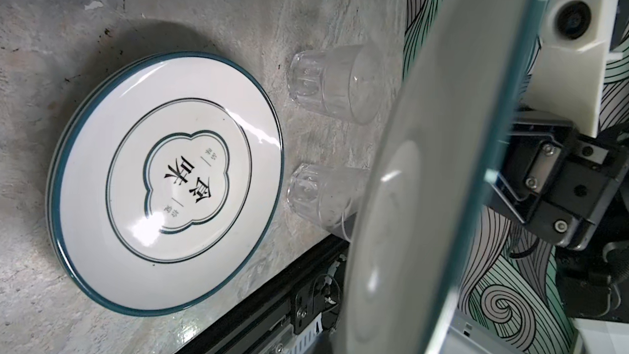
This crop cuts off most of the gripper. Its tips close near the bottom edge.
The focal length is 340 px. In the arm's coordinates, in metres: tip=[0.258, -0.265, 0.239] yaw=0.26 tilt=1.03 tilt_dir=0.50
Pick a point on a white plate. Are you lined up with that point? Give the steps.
White plate: pixel (166, 167)
Going straight down, the gripper lands at: (22, 189)
Gap right in the image ~ 0.084 m
Gap up in the image ~ -0.008 m, ignoring height (the point only appears above the landing spot because of the viewpoint)
Image right, in the arm's axes = (cos(yaw), sin(yaw)) = (cos(0.26), sin(0.26)) = (0.966, 0.257)
Image up, in the arm's axes = (-sin(yaw), cos(yaw)) = (-0.257, 0.966)
Move = gap right * image right + gap up * image up = 0.084 * (0.966, 0.257) + (-0.008) * (-0.257, 0.966) = (0.083, 0.014) m
Target = tip + move = (0.258, -0.265) + (0.083, 0.014) = (0.341, -0.251) m
Length of the move = sqrt(0.083**2 + 0.014**2) = 0.084 m
Lined up (within 0.02 m)? 0.084 >= 0.02, so no
